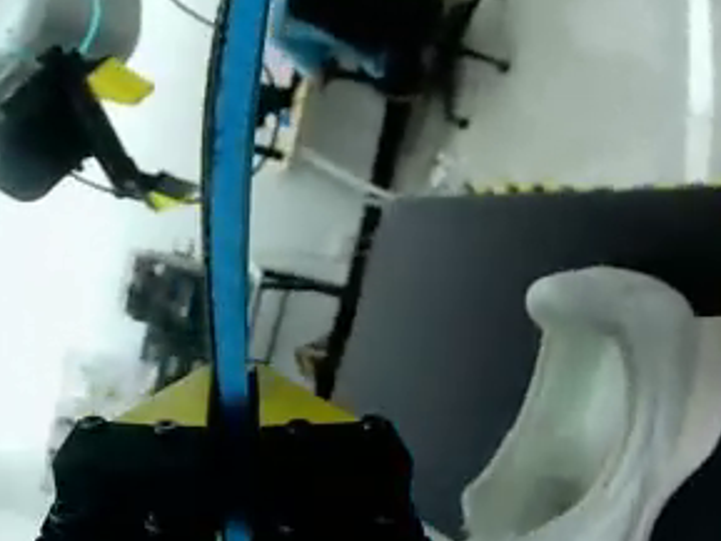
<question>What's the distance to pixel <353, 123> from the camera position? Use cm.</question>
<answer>approx. 308 centimetres</answer>
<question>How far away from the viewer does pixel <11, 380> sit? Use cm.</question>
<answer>approx. 285 centimetres</answer>
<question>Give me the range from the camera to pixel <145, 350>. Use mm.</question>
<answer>approx. 2706 millimetres</answer>
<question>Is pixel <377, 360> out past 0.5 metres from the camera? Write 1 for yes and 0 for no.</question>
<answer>1</answer>
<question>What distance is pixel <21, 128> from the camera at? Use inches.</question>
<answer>approx. 13 inches</answer>
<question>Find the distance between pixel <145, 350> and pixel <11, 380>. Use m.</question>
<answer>approx. 1.11 metres</answer>
